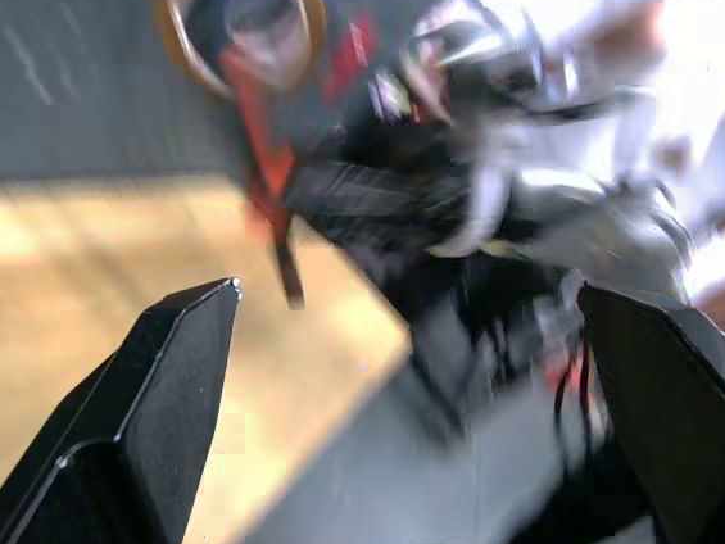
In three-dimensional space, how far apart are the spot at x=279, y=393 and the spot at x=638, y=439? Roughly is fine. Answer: 38 centimeters
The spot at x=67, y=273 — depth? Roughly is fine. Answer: 37 centimeters
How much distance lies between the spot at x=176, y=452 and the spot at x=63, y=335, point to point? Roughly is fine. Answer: 31 centimeters
